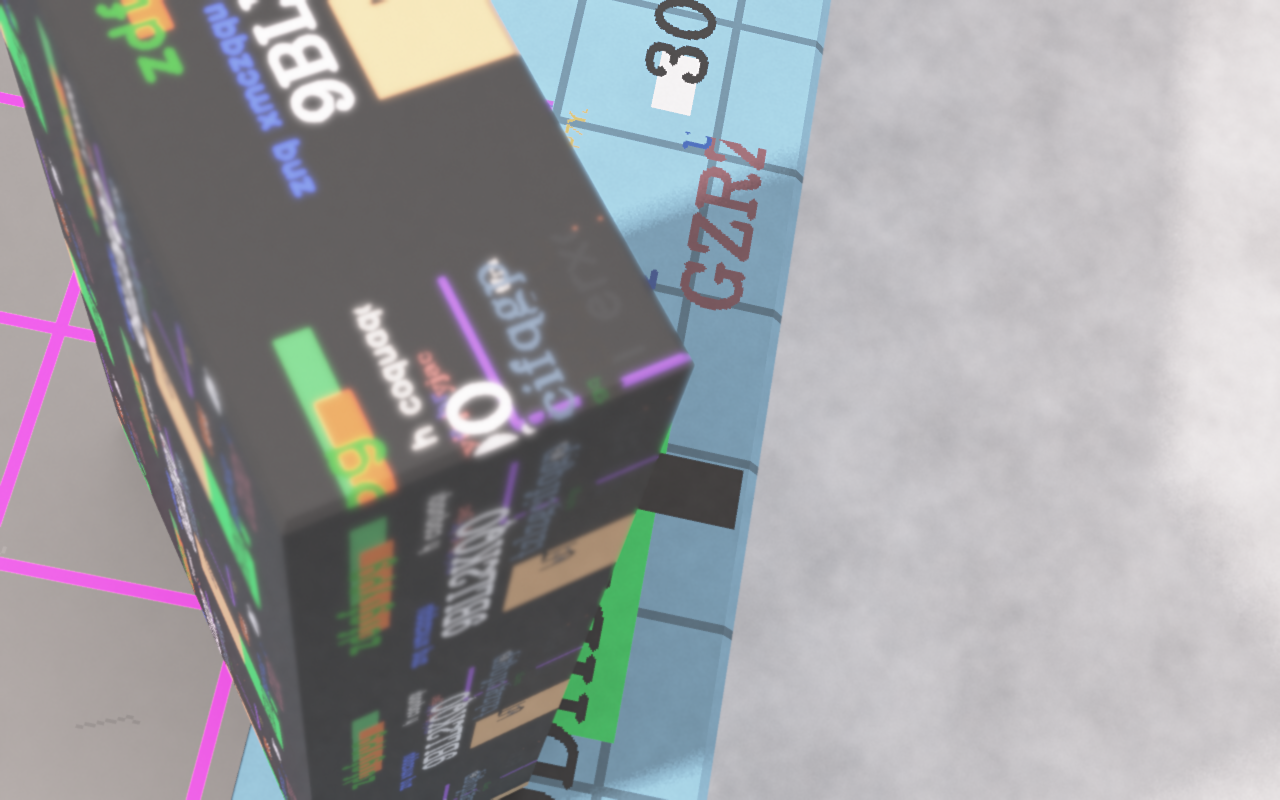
Operator: Where along the depth axis is the point at column 407, row 680, counting from the camera (centimetres)? Return JSON.
Robot: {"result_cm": 20.0}
Operator: Please report the distance between the lens and the point at column 1220, row 587. In centimetres, please. Return JSON.
Robot: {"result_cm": 103.0}
Operator: The point at column 599, row 299 vs the point at column 941, row 98: is the first one farther from the camera? Return JSON.
Robot: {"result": false}
Operator: From this vantage point, how far off is the point at column 594, row 244 (centimetres)? Return JSON.
Robot: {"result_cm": 15.4}
Operator: does the camera sit more than 16 centimetres from the point at column 426, row 697
Return JSON.
Robot: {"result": true}
